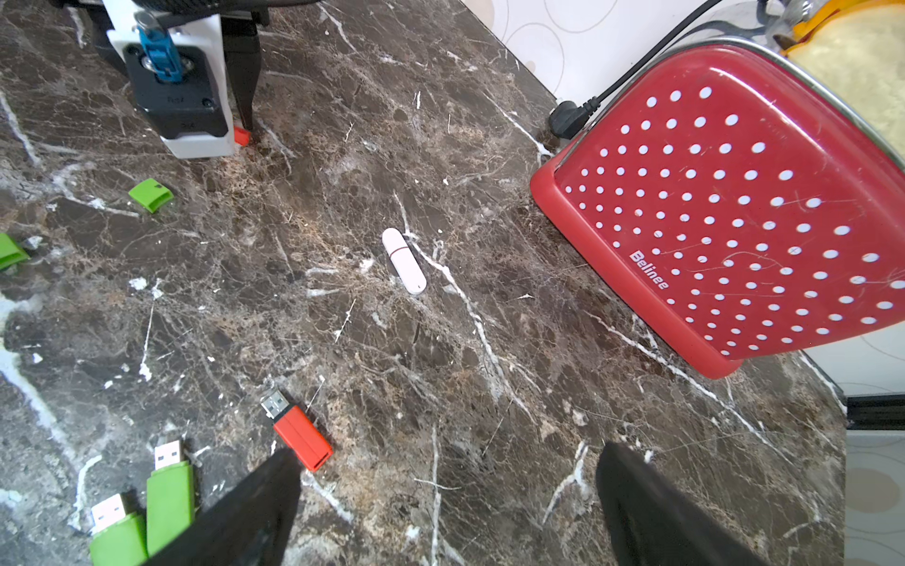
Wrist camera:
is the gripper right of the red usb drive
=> yes
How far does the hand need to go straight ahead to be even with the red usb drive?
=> 0.079 metres
